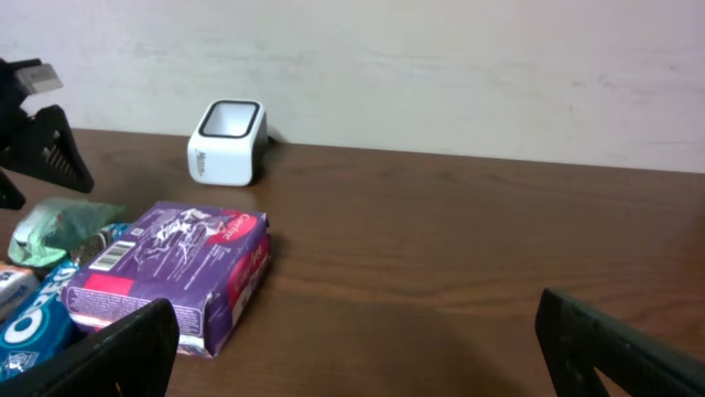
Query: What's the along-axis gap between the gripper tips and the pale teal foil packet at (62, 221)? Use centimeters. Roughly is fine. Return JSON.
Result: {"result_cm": 22}
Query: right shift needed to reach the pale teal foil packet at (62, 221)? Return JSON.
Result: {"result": false}
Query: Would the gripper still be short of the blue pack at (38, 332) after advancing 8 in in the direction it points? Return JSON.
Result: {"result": false}
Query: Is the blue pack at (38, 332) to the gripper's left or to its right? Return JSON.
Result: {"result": "left"}
